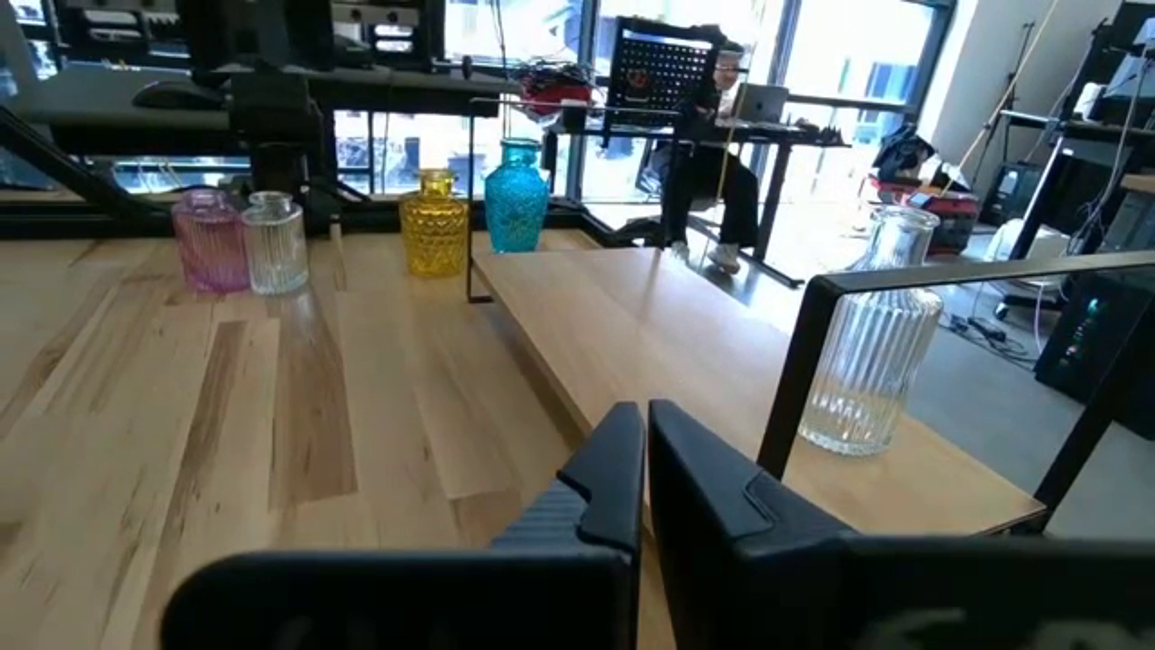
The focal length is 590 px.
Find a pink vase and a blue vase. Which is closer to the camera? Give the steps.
Pink vase: pixel (206, 219), depth ≈ 49.4 cm
Blue vase: pixel (515, 186), depth ≈ 63.0 cm
Comparison: 49.4 < 63.0
Closer to the camera: pink vase
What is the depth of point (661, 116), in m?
2.54
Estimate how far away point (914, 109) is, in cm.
439.4
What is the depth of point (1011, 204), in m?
4.50
